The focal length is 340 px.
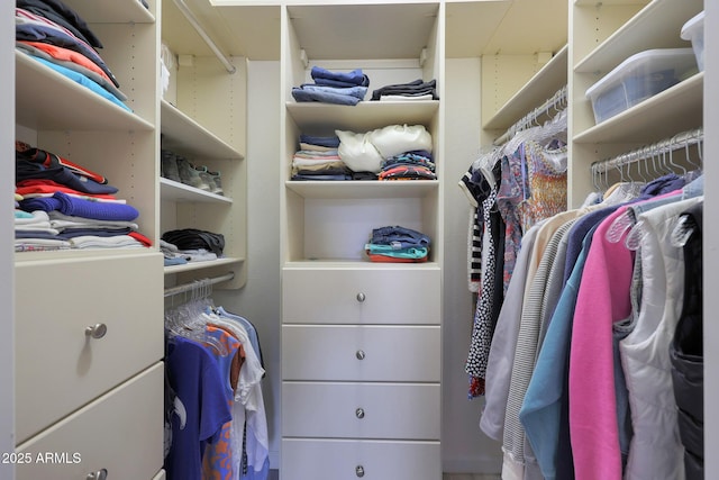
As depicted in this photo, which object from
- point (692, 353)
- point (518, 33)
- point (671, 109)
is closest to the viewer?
point (692, 353)

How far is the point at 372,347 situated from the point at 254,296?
2.70ft

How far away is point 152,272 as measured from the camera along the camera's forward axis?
0.92 meters

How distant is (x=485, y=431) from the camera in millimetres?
1002

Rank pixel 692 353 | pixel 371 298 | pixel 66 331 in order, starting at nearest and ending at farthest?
pixel 692 353
pixel 66 331
pixel 371 298

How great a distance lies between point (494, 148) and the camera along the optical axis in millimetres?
1646

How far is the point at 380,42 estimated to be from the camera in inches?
64.5

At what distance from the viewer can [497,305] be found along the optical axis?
4.13ft

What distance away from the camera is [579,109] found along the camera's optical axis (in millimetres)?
1070

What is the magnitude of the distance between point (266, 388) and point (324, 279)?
95 cm

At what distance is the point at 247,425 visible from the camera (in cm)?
134

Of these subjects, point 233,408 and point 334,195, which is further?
point 334,195

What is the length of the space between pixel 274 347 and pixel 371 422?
745 millimetres

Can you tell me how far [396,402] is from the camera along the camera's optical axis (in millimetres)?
1344

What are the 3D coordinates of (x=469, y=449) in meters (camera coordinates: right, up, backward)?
(0.58, -1.12, -1.83)

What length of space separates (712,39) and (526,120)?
1.06 meters

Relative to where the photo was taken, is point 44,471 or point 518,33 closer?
point 44,471

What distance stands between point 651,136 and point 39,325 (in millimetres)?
1564

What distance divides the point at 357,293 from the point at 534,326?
660 mm

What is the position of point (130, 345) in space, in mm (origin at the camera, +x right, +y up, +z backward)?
(-566, -262, -847)

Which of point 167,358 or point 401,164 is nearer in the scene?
point 167,358

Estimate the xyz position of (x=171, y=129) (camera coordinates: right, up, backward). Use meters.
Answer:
(-0.73, 0.43, -1.33)

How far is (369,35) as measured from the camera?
1.59m
